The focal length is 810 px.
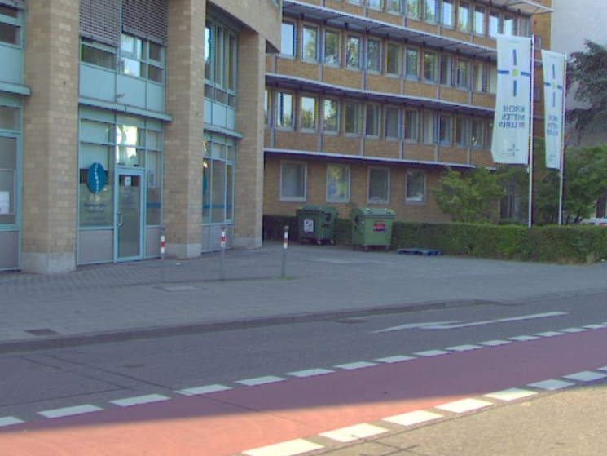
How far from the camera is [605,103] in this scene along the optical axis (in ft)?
167

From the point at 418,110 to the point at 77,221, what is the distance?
28.3 metres

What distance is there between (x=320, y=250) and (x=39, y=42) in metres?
12.4

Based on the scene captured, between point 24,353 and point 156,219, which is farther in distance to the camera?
point 156,219

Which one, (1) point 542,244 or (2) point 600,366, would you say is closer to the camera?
(2) point 600,366

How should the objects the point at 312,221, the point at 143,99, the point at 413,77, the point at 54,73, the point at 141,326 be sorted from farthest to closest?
the point at 413,77, the point at 312,221, the point at 143,99, the point at 54,73, the point at 141,326

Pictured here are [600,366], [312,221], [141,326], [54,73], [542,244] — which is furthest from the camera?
[312,221]

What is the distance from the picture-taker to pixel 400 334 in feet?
36.4

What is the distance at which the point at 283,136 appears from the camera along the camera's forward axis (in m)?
36.2

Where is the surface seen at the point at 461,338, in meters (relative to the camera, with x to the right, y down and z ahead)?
(2.02, 1.38, 10.85)

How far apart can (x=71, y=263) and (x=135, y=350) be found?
7539 mm

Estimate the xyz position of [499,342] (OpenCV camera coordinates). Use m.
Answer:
(2.41, 1.38, 10.52)

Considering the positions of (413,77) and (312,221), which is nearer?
(312,221)

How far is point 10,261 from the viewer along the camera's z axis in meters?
15.7

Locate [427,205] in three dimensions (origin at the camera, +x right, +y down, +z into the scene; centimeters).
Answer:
(643, -118, 4399)

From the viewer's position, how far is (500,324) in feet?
41.2

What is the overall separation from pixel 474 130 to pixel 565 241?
25.0 meters

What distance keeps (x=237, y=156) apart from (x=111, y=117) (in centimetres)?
791

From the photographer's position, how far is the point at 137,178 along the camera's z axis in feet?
67.0

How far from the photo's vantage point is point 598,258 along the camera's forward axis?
86.3ft

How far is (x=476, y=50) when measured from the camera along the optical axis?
152 ft

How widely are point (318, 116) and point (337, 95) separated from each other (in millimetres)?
1720

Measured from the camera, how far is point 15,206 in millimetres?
15818
